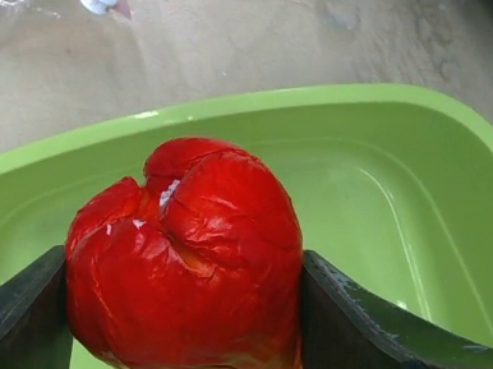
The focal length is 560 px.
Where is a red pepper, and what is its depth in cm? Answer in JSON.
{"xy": [185, 254], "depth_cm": 11.0}
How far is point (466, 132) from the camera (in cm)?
23.6
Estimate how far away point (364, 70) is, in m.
0.315
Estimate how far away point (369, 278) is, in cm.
30.2
